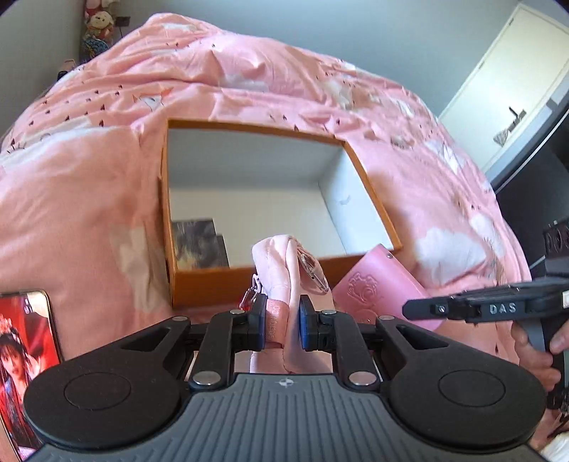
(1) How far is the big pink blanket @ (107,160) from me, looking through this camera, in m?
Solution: 0.267 m
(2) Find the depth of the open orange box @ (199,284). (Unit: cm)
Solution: 23.7 cm
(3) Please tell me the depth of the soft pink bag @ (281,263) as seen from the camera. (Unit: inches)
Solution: 5.8 in
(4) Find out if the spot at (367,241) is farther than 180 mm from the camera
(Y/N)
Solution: Y
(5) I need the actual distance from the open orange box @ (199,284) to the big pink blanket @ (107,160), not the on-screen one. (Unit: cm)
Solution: 20.3 cm
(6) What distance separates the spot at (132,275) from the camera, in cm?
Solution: 24.8 cm
